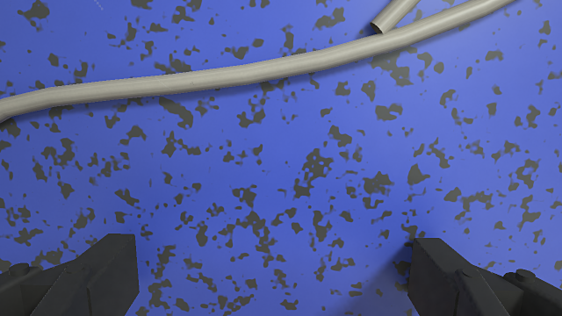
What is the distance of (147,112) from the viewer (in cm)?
12.3

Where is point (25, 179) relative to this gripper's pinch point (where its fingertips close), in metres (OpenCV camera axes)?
(-0.088, -0.031, -0.002)

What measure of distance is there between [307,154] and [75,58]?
8.3 centimetres

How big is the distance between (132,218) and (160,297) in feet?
0.107

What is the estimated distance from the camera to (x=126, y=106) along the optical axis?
0.403ft

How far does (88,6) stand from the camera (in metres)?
0.116

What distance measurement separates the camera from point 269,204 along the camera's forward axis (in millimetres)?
129

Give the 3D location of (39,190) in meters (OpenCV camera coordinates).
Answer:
(-0.086, 0.012, 0.130)

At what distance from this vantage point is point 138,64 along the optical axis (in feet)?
0.393

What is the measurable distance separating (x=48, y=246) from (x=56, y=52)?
70 millimetres

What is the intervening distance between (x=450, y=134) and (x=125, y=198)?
4.52 inches

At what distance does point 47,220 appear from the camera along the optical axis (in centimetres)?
13.2

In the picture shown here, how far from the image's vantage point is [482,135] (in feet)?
0.402

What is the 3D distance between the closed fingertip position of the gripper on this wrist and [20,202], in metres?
0.094

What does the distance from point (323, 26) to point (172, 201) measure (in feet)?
0.258

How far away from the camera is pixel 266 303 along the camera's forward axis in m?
0.138

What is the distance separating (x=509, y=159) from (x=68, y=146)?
0.151 metres

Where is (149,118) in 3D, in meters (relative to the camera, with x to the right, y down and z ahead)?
(-0.044, -0.014, 0.124)

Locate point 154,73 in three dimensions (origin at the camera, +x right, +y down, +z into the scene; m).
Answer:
(-0.042, -0.028, 0.120)

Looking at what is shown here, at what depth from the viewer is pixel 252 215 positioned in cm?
13.0
